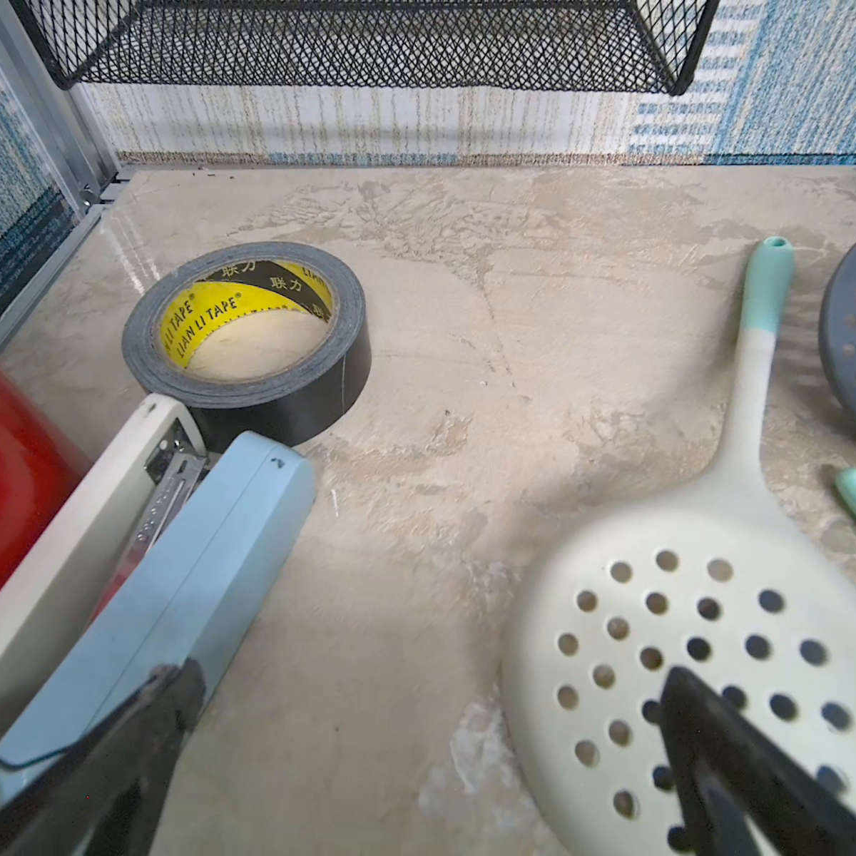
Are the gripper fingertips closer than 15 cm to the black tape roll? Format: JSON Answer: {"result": false}
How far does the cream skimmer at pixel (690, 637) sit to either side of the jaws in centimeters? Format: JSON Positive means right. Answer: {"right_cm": 6.8}
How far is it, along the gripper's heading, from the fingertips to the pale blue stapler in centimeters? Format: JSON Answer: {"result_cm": 3.9}
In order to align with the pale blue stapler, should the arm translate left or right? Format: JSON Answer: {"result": "left"}
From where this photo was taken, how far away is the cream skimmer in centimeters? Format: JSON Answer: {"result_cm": 12.4}
